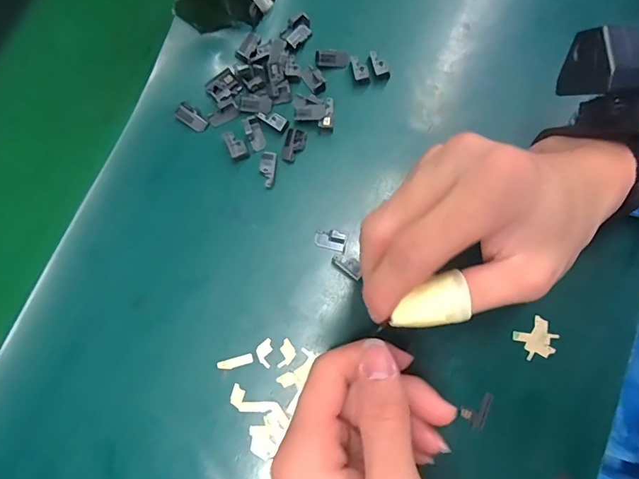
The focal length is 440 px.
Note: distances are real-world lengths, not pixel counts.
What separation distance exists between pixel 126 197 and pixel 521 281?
0.818 ft

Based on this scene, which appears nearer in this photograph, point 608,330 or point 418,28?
point 608,330

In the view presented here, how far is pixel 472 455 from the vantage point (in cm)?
25.2

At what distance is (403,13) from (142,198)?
0.227 metres

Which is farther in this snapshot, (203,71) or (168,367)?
(203,71)

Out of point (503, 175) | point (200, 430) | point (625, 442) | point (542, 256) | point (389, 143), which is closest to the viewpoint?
point (503, 175)

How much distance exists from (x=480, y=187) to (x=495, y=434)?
0.170 m

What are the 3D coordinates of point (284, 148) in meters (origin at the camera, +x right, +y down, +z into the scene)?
(-0.024, -0.062, 0.301)

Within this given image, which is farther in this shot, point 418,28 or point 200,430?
point 418,28

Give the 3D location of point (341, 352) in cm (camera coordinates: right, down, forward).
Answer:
(1.0, 5.3, 20.1)

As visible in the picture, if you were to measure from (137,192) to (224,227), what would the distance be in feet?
0.215

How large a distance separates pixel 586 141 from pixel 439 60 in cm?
13.1

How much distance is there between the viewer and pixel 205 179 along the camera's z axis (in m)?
0.300

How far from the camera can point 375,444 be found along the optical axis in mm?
166

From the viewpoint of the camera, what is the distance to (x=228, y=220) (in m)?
0.291

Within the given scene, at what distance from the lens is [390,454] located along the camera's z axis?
164mm

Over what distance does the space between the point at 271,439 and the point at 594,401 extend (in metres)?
0.198

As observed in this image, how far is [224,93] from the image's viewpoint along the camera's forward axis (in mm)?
308

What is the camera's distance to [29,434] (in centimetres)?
26.1

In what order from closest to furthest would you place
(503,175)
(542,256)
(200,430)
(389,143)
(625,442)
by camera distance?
(503,175) < (542,256) < (200,430) < (389,143) < (625,442)

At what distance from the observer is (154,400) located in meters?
0.263

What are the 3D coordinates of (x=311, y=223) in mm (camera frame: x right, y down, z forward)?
(-5, -10, 291)

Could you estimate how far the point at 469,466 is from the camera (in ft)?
0.823
